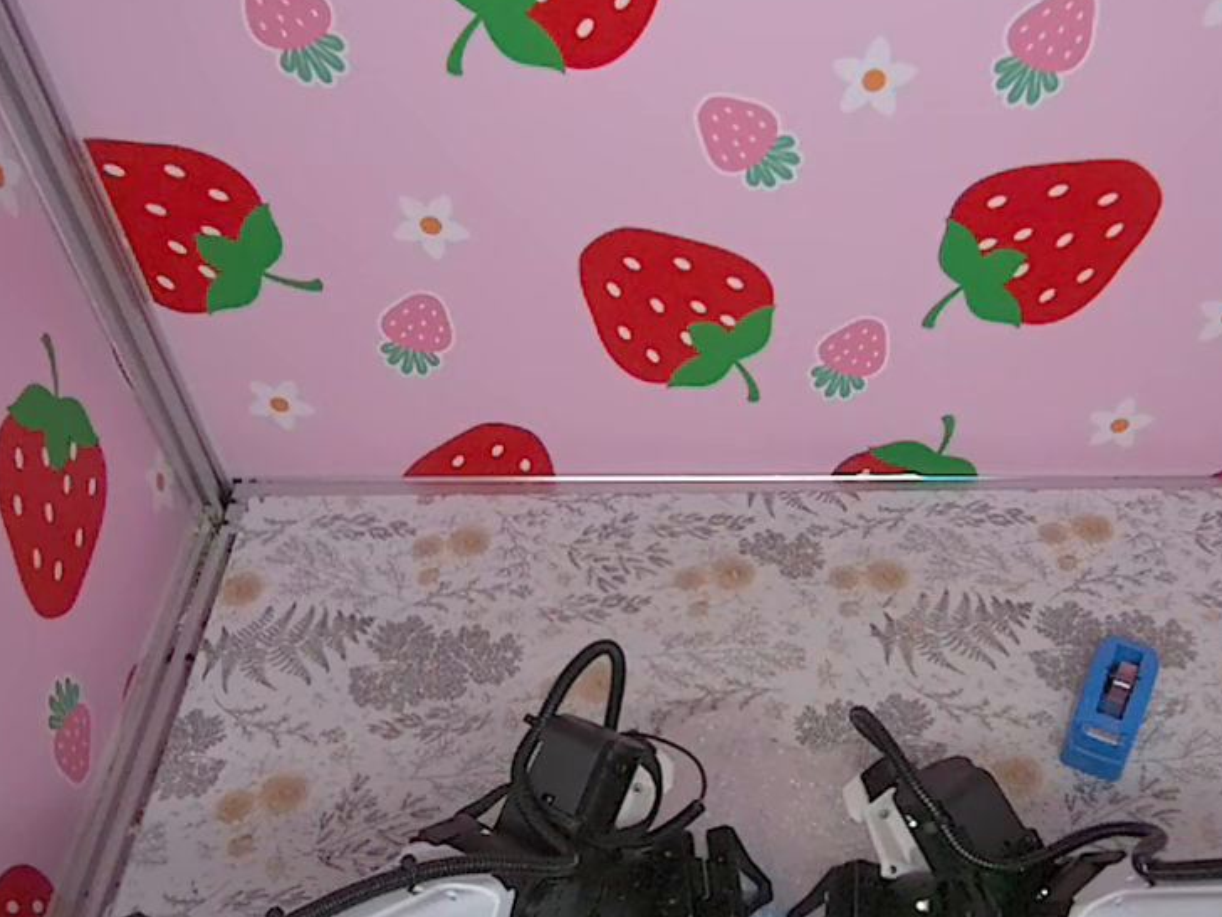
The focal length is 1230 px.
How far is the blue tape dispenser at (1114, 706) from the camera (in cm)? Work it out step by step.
Edges: (1089, 775), (1138, 637)
Actual size ~ 12.8 cm
Apparent size = sqrt((1138 - 1089)**2 + (775 - 637)**2) = 146 px
Distance from the camera = focal length * actual size / apparent size = 1230 * 12.8 / 146 = 107.8 cm
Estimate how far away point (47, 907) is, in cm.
99.2
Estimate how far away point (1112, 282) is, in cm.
110.4
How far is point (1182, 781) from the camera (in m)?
1.028
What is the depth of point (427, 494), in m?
1.242
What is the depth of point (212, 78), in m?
0.946
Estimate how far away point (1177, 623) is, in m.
1.132
